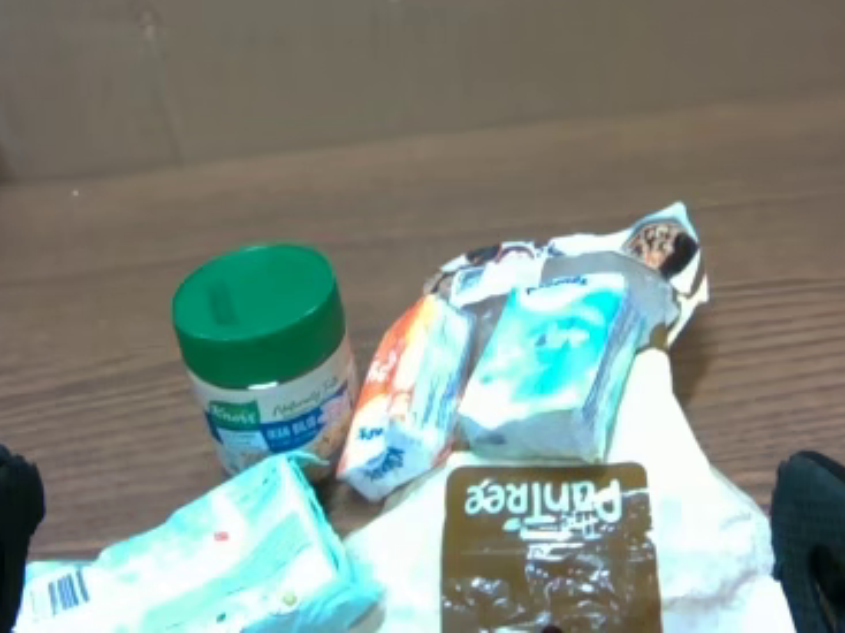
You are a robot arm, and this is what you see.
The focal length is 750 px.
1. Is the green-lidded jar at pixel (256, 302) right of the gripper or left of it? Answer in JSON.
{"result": "left"}
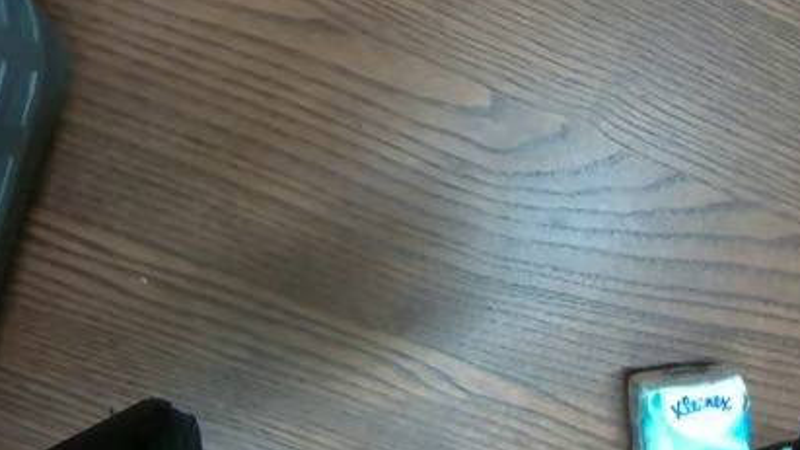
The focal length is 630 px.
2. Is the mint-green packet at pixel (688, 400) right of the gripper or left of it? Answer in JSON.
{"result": "right"}
